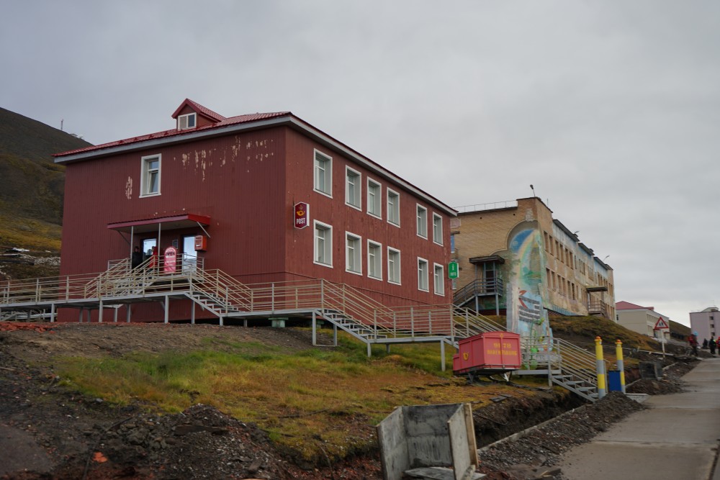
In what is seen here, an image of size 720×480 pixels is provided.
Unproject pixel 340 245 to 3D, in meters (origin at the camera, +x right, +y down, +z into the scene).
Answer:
(-0.75, 0.20, 30.05)

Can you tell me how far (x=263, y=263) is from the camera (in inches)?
1054

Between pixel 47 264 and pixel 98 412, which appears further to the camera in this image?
pixel 47 264

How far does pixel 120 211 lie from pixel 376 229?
10592 millimetres

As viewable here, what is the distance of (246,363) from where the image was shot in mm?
16125

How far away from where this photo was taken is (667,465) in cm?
1177

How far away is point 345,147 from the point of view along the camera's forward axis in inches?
1189

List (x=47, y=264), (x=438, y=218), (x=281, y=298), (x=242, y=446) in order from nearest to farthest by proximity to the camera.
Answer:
(x=242, y=446) < (x=281, y=298) < (x=438, y=218) < (x=47, y=264)

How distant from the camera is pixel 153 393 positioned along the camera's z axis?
1138cm

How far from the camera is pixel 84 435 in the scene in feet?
30.6

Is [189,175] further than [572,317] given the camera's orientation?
No

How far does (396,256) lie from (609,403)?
56.3 feet

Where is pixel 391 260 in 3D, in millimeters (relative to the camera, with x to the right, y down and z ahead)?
(1414, 910, 34688)

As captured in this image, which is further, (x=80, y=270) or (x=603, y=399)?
(x=80, y=270)

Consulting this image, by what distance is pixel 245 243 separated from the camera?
27.3 metres

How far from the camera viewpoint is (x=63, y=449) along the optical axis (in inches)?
348

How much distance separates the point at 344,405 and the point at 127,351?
15.2 feet

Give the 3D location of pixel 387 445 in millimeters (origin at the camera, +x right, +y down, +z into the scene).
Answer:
(349, 2650, 9922)

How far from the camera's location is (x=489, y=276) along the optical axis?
5675 centimetres

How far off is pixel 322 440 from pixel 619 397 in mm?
11514

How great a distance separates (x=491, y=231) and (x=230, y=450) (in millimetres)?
49056

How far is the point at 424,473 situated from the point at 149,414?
3.72 metres

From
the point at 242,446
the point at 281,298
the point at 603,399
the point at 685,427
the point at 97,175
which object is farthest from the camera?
the point at 97,175
